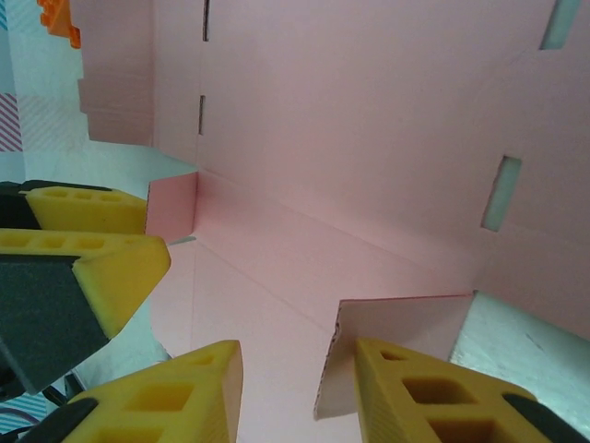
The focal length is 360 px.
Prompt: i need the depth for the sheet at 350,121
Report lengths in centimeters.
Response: Its depth is about 12.6 centimeters.

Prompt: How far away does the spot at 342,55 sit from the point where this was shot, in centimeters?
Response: I'd estimate 12.5 centimeters.

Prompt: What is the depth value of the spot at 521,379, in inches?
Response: I'd say 3.9 inches.

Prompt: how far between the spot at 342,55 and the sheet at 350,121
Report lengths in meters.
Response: It's about 0.023 meters.

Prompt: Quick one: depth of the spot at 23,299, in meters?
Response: 0.118 meters.

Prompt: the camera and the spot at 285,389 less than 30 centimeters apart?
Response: Yes

